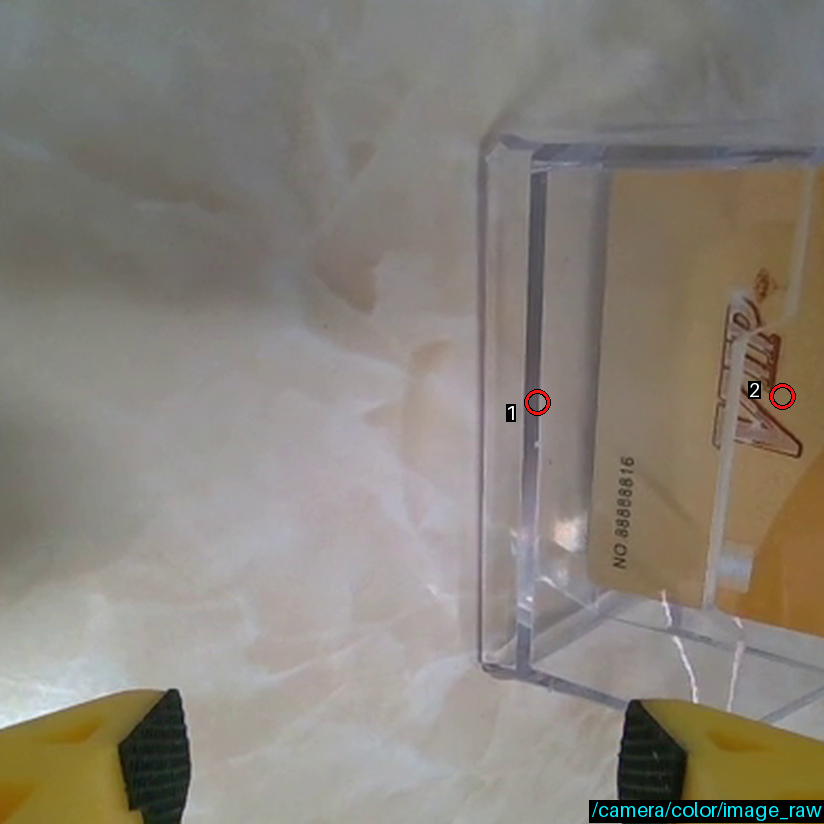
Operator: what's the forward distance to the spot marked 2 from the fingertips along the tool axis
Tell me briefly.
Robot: Around 2.5in to go.
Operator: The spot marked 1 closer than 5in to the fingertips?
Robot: yes
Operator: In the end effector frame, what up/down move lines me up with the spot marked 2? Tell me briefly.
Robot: Shift 0.6in up to line up.
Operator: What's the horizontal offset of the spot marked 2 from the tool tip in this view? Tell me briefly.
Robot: Maybe 2.6in right.
